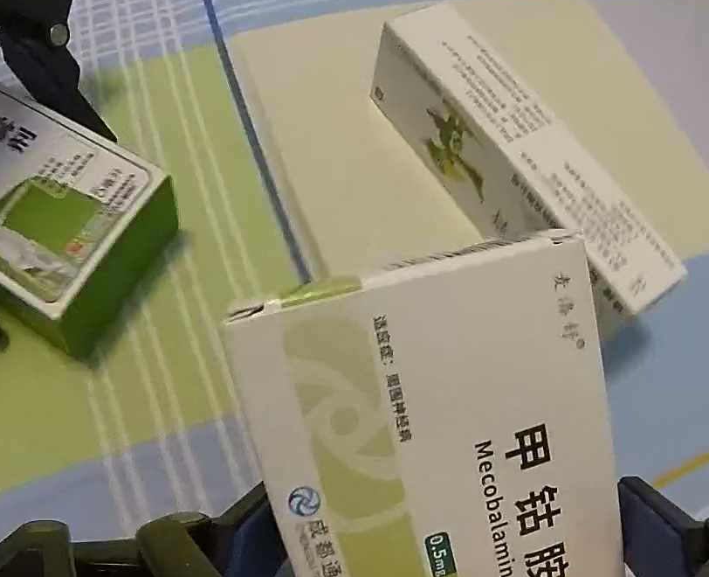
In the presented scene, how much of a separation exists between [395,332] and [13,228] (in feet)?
0.426

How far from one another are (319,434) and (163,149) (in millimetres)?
150

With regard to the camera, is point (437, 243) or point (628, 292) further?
point (437, 243)

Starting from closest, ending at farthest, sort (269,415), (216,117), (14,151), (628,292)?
(269,415)
(628,292)
(14,151)
(216,117)

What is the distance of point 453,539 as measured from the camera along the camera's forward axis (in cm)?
10.4

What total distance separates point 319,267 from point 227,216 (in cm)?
3.5

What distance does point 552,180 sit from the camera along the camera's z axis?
0.579 ft

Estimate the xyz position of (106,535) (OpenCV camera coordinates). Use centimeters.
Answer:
(-6.9, 6.5, 16.1)

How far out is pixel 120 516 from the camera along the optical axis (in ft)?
0.537

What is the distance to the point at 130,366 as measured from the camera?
0.183 meters

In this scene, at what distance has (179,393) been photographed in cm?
18.1

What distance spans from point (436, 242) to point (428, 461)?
0.381 ft

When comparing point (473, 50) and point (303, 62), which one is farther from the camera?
point (303, 62)

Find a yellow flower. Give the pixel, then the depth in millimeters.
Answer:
(452,162), 206 millimeters

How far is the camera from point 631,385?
0.632 feet

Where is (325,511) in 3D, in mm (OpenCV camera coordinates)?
(-5, 35, 100)

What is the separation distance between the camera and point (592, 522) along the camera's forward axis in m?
0.110

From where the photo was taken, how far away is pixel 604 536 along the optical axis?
11.1 centimetres
